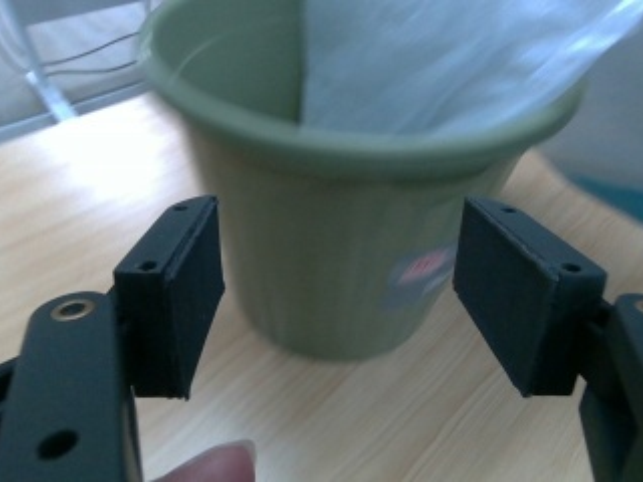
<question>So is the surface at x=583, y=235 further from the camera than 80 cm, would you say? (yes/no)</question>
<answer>no</answer>
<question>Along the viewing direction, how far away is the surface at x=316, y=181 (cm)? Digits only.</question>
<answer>17</answer>
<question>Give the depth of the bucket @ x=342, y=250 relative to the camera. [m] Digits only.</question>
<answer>0.21</answer>
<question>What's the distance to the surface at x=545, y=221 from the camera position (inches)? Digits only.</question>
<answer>16</answer>
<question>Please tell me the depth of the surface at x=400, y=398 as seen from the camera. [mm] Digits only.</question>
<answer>294</answer>
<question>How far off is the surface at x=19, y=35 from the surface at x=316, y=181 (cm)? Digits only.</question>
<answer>188</answer>
